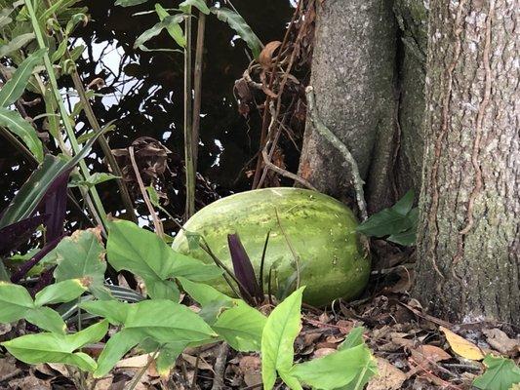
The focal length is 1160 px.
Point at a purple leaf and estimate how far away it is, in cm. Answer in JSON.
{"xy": [56, 206], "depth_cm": 199.5}
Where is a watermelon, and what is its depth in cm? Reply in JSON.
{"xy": [303, 232], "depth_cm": 225.5}
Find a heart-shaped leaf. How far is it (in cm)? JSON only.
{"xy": [147, 327], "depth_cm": 151.2}
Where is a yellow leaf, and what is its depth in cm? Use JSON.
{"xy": [462, 345], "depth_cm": 189.7}
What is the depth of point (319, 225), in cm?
226.7
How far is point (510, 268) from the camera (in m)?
1.96
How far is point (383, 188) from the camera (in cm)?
244.7
